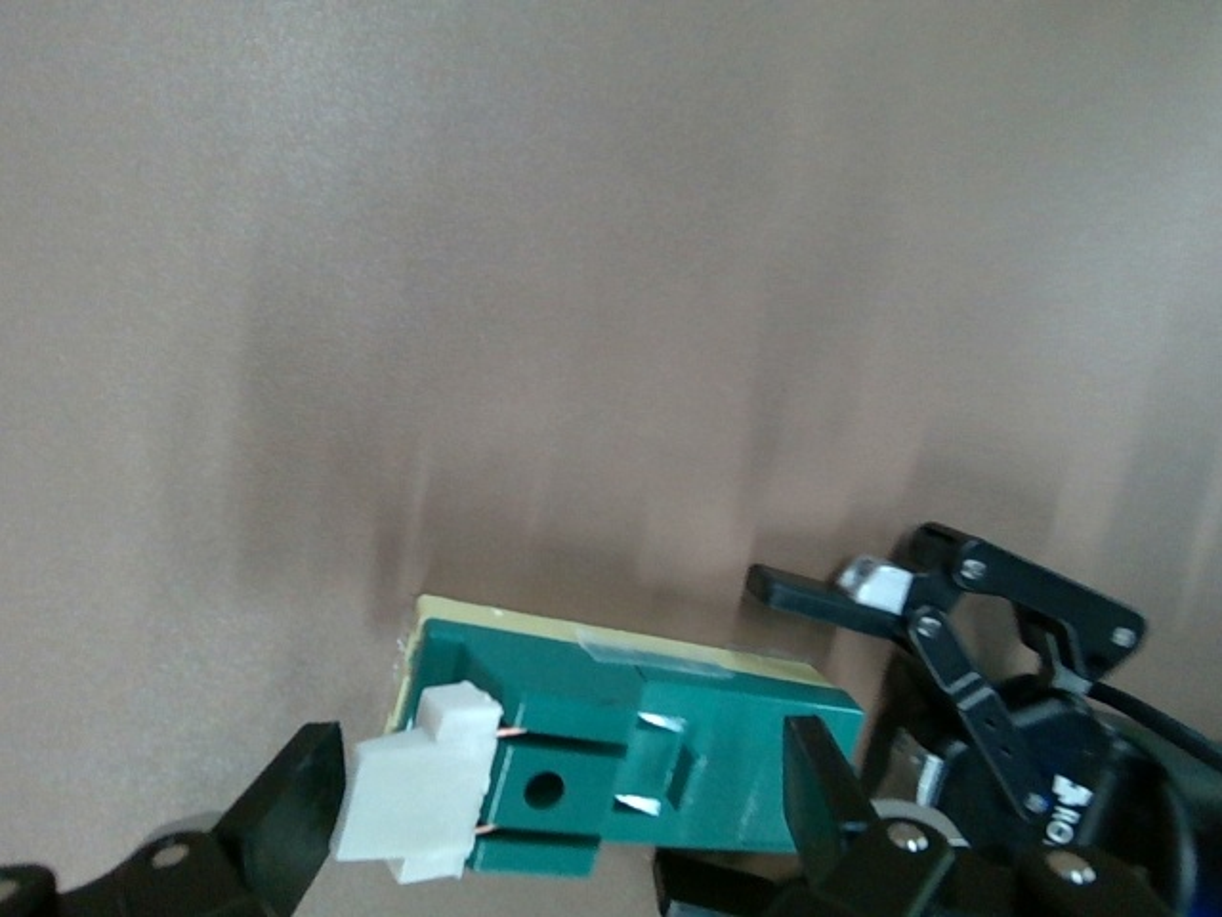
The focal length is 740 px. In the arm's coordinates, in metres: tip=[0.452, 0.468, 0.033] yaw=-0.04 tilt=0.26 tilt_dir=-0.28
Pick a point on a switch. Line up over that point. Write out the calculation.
Switch: pixel (631, 755)
Spot straight below the gripper: (566, 730)
Offset right in the picture ≈ 0.016 m
Offset up in the picture ≈ -0.011 m
Picture right, in the arm's axes = (cos(yaw), sin(yaw)) = (cos(-0.04), sin(-0.04)) = (0.999, -0.040)
Picture up, in the arm's axes = (-sin(yaw), cos(yaw)) = (0.040, 0.999)
Move = offset right × picture right + offset up × picture up = 0.016 × (0.999, -0.040) + (-0.011) × (0.040, 0.999) = (0.016, -0.012) m
Target = tip + move = (0.452, 0.468) + (0.016, -0.012) = (0.468, 0.456) m
Length of the move = √(0.016² + (-0.012)²) = 0.02000 m
Lined up to begin with (within 0.02 m)? 0.02000 ≥ 0.02, so no
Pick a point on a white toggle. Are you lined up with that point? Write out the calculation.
White toggle: pixel (411, 788)
Spot straight below the gripper: (566, 730)
Offset right in the picture ≈ -0.033 m
Offset up in the picture ≈ 0.001 m
Picture right, in the arm's axes = (cos(yaw), sin(yaw)) = (cos(-0.04), sin(-0.04)) = (0.999, -0.040)
Picture up, in the arm's axes = (-sin(yaw), cos(yaw)) = (0.040, 0.999)
Move = offset right × picture right + offset up × picture up = -0.033 × (0.999, -0.040) + 0.001 × (0.040, 0.999) = (-0.033, 0.002) m
Target = tip + move = (0.452, 0.468) + (-0.033, 0.002) = (0.419, 0.470) m
Length of the move = √((-0.033)² + 0.002²) = 0.033 m
Lined up (within 0.02 m)? 0.033 ≥ 0.02, so no
